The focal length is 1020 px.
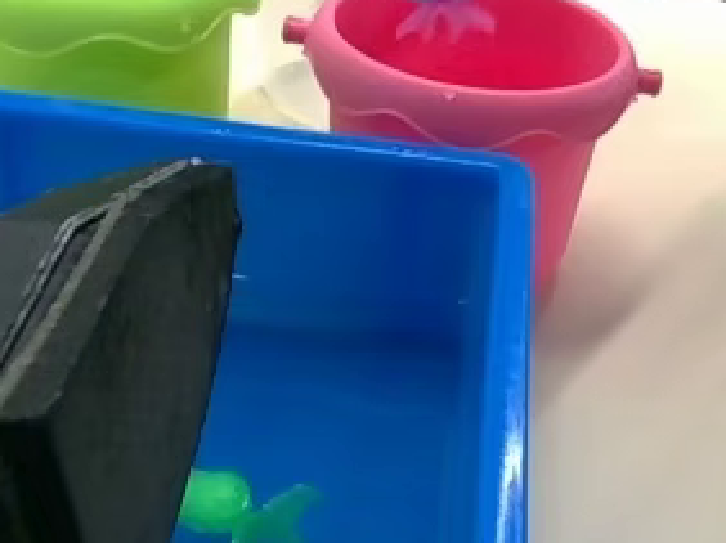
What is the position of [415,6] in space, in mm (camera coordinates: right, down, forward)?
(19, -98, 375)

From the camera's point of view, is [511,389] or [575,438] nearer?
[511,389]

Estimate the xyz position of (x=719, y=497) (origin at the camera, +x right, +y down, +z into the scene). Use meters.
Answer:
(0.107, 0.069, 0.295)

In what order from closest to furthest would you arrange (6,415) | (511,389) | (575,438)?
(6,415) → (511,389) → (575,438)

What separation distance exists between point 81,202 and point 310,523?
7.52 inches

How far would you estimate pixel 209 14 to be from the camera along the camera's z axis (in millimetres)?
354

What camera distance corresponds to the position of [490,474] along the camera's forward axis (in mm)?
197

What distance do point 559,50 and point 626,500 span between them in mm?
169

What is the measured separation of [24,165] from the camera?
31.7 centimetres

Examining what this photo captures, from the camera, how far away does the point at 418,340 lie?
324 mm

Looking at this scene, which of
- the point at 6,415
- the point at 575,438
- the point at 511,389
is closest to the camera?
the point at 6,415

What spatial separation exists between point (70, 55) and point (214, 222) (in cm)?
27.1

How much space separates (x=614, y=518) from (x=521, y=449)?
97 mm

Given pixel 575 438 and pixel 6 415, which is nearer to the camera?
pixel 6 415

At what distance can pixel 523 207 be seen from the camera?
0.901 feet

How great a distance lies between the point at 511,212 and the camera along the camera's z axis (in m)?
0.272

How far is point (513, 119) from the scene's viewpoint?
303 millimetres

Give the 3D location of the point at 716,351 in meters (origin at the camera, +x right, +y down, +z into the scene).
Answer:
(0.128, 0.030, 0.355)

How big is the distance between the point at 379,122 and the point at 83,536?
26.0cm

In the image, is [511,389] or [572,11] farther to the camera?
[572,11]

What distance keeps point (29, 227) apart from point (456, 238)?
233 mm

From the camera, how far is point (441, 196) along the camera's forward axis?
296mm

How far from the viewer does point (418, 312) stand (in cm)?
31.8
